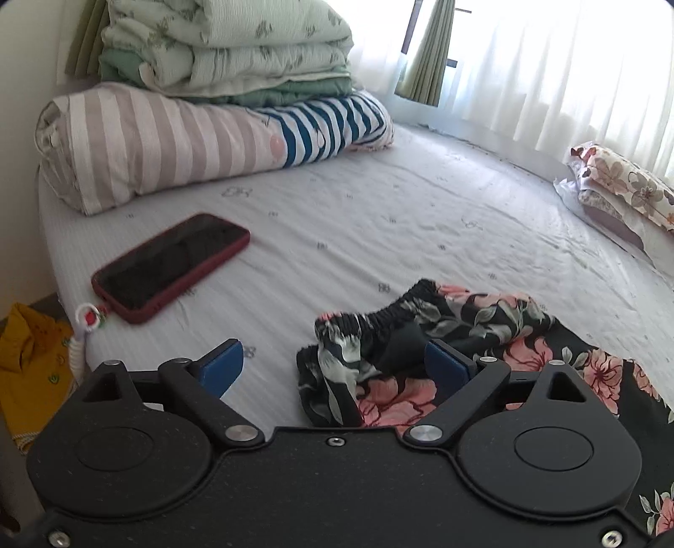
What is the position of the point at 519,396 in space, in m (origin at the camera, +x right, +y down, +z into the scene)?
(0.058, 0.041, 0.081)

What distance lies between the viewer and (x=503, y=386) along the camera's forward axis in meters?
0.079

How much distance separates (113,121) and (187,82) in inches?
5.67

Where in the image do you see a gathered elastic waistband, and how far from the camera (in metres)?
[379,314], 0.229 metres

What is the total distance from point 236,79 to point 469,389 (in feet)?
1.767

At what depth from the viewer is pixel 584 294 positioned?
0.418m

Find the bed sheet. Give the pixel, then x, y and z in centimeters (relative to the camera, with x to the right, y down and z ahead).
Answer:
(379, 211), at (6.7, -8.4, 47.5)

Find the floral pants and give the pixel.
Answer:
[421,337]

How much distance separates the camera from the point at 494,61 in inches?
48.27

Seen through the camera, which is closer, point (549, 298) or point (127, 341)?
point (127, 341)

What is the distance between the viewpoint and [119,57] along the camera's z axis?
1.107 feet

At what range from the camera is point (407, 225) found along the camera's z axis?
457mm

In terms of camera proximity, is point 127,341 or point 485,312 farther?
point 485,312

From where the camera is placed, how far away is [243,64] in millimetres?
401

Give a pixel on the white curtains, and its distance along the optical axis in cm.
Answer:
(548, 63), 107.0 cm

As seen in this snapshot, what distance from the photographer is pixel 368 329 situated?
0.215 metres

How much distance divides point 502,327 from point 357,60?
129.2cm

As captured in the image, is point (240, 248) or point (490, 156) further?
point (490, 156)

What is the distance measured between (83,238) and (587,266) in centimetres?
88.2

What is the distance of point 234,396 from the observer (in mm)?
185

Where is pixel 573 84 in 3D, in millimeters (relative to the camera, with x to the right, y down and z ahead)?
(1198, -918, 1042)
